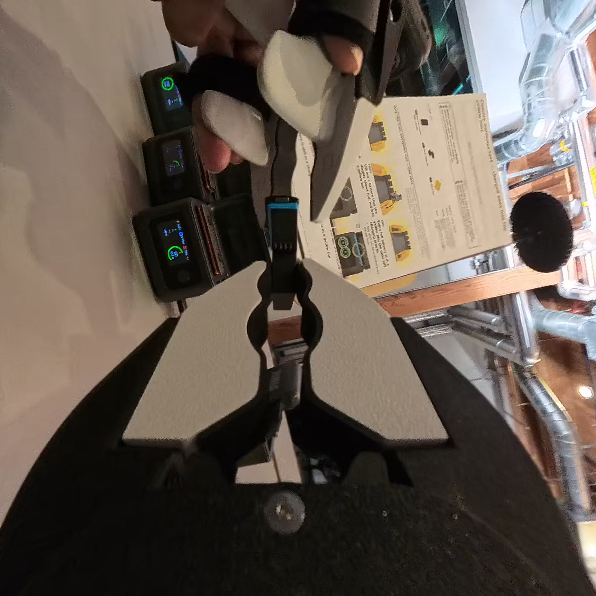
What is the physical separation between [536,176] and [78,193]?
376.2 cm

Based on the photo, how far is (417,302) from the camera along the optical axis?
277.3 cm

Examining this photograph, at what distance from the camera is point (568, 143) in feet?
9.05

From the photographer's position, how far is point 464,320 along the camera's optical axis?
4.17 meters

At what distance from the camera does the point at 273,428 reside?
0.32 m

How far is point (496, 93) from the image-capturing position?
261.5cm

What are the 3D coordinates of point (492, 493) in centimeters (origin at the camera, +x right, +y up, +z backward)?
(3.3, -3.3, -5.8)

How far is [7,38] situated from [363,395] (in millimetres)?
247

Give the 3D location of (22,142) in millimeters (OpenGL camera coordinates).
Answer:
(-141, 79, -155)

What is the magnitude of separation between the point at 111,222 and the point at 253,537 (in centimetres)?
22.4

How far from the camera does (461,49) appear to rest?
323.1 cm

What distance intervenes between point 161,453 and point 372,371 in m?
0.05

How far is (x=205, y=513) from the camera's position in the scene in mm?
50

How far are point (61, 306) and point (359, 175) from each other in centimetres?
43.6

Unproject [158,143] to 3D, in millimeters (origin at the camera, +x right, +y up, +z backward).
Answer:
(-127, 141, -281)

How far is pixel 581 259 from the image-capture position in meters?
2.56

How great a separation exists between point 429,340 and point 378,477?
5.13 m

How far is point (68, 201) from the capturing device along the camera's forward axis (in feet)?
0.59
